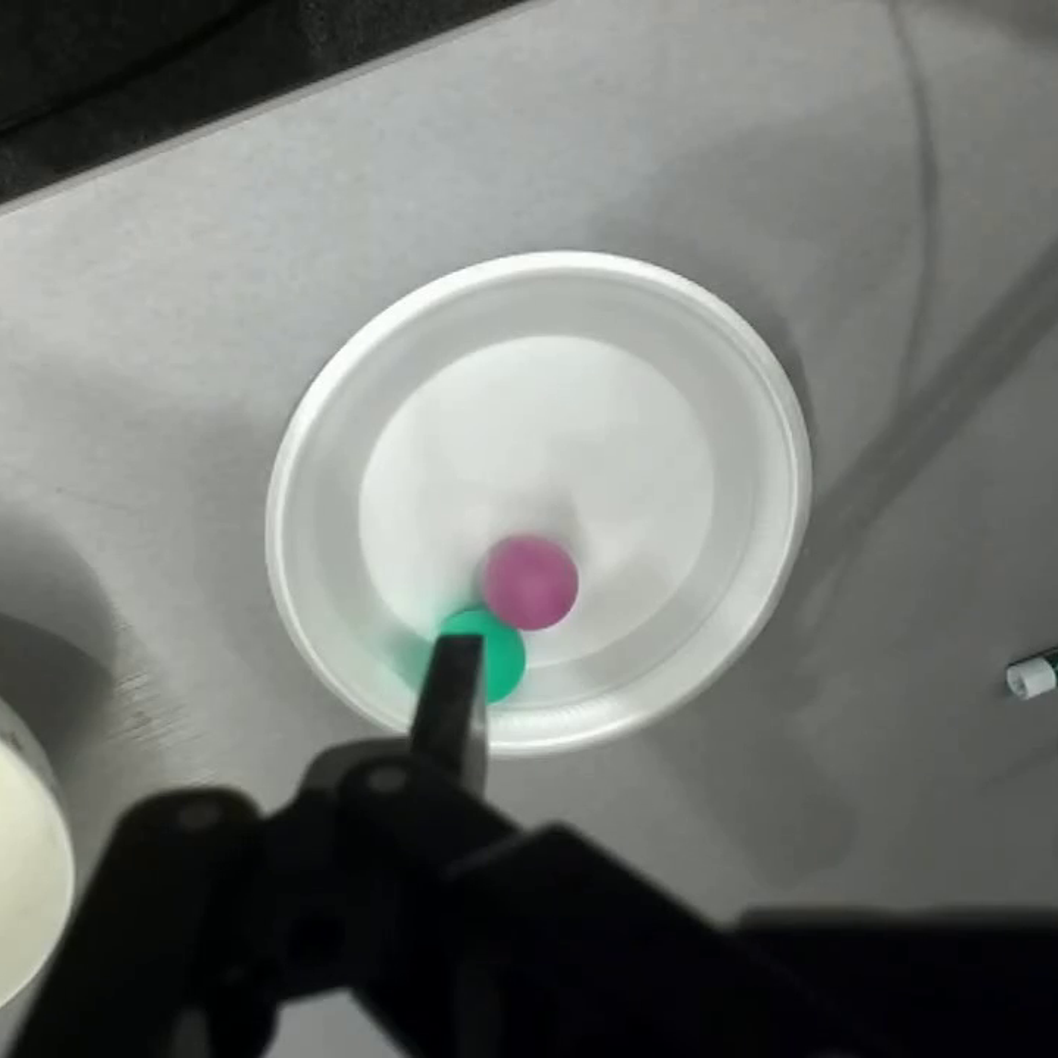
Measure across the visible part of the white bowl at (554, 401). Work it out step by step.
Actual size: about 22.2 cm
Opposite edges: (282, 443), (793, 556)
Apparent size = sqrt((793 - 282)^2 + (556 - 443)^2) = 523 px
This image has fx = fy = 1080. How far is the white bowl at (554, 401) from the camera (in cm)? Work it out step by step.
Distance = focal length * actual size / apparent size = 1080 * 22.2 / 523 = 45.8 cm
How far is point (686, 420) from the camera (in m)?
0.46
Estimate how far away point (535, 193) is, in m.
0.40
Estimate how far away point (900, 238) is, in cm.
45.1
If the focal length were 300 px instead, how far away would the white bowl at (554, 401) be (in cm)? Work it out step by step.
Distance = focal length * actual size / apparent size = 300 * 22.2 / 523 = 12.7 cm
